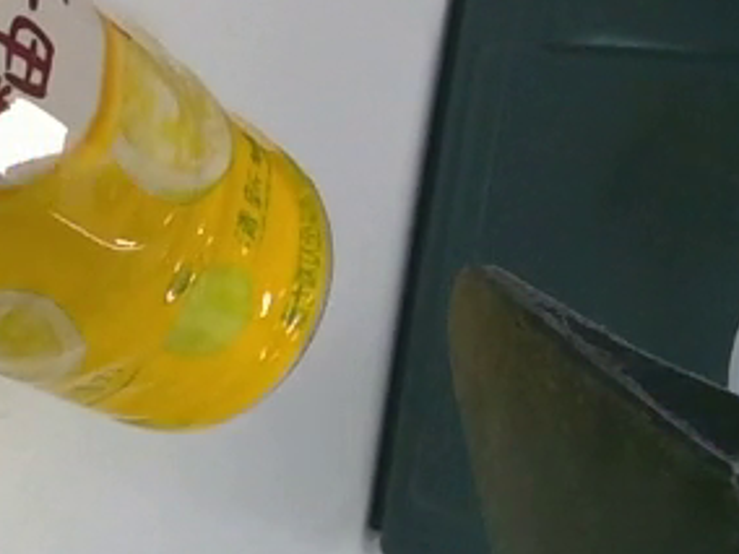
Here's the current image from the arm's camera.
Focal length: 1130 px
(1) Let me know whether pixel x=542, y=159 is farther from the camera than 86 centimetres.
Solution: no
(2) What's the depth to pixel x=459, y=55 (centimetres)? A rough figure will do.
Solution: 46 centimetres
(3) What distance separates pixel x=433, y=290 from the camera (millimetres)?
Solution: 467 millimetres
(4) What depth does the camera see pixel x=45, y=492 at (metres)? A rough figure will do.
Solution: 0.28 metres
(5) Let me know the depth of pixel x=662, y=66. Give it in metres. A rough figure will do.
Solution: 0.42 metres
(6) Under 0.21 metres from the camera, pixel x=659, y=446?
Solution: yes
